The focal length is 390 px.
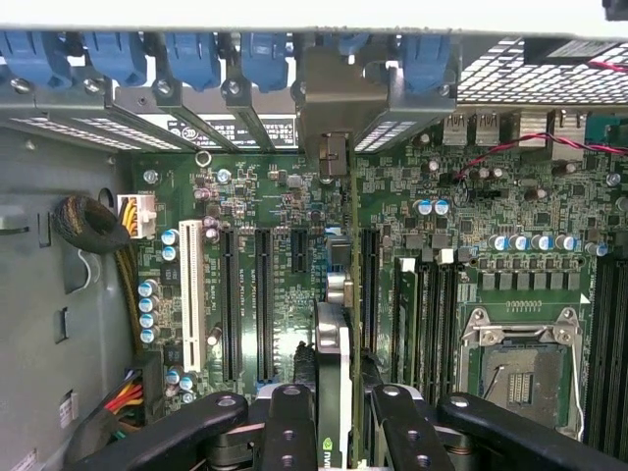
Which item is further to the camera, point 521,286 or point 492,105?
point 521,286

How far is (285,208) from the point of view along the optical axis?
22.4cm

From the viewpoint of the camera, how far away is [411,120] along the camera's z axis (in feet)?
0.41

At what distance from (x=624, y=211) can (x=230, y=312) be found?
0.24m

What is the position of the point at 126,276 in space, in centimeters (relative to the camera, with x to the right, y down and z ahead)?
(-10.5, 2.0, 21.7)

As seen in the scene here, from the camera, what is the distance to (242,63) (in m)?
0.10

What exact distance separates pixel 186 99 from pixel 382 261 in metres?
0.15

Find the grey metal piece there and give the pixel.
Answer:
(335, 156)

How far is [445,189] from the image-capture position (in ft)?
0.74

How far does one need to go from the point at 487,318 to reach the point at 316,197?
127 millimetres

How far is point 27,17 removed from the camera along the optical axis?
71 mm

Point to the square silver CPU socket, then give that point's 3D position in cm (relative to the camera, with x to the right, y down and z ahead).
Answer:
[517, 362], at (12.6, 7.5, 23.6)

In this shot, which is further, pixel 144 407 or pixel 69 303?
pixel 144 407

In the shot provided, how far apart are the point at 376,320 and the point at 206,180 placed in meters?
0.13

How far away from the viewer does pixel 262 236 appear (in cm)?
21.9

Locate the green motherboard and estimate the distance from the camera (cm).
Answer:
(246, 196), 22.3 cm

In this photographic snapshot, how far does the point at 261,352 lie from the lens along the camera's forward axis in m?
0.23

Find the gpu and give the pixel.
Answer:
(335, 340)

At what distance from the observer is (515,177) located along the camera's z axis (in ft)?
0.74

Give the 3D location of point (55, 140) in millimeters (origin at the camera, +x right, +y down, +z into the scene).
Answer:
(-109, -42, 162)

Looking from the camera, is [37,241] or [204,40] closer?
[204,40]
